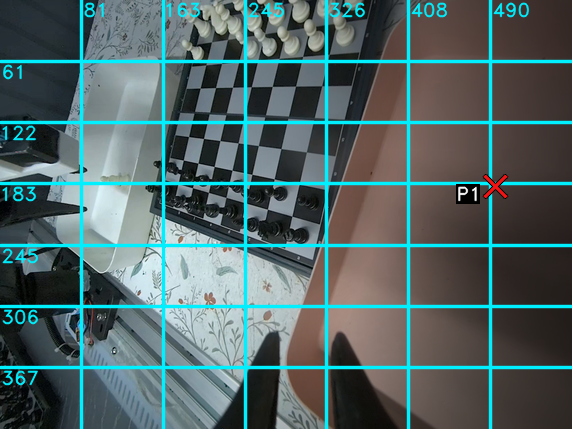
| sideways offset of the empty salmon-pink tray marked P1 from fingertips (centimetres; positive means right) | 13.0 |
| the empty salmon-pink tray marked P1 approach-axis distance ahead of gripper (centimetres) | 8.8 |
